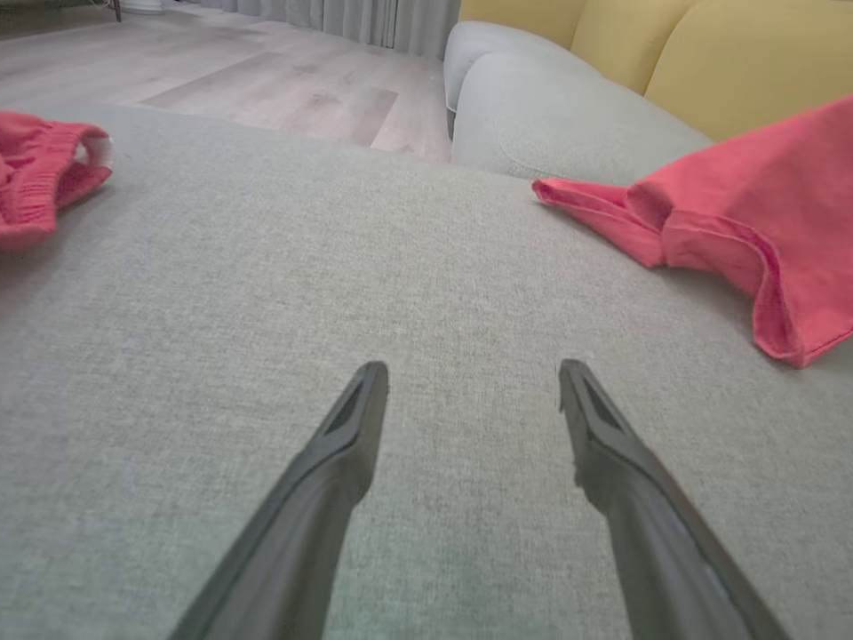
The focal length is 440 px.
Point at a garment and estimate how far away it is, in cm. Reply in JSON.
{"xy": [812, 210], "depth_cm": 24.3}
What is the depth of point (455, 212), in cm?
28.5
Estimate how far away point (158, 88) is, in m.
1.438
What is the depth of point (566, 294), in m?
0.233
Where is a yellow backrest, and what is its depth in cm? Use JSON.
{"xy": [765, 59], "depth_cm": 91.6}
